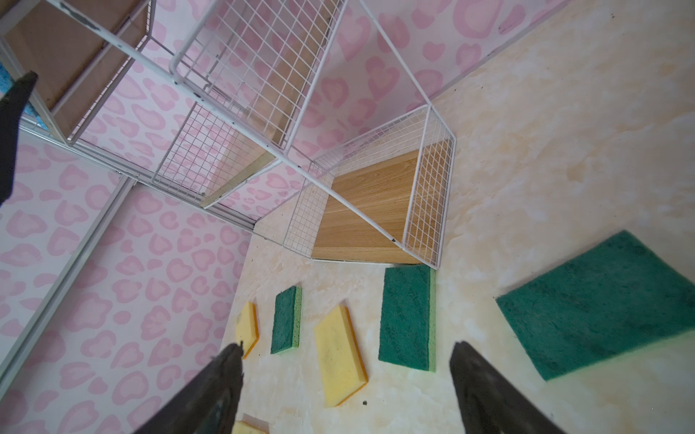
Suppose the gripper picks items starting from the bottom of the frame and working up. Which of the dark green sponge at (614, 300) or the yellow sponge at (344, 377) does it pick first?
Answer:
the yellow sponge
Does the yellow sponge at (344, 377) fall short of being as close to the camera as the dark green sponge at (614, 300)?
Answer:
yes
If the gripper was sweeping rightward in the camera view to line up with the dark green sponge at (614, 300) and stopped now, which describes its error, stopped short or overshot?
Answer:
stopped short
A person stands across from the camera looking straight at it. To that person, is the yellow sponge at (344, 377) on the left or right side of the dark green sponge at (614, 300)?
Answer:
right
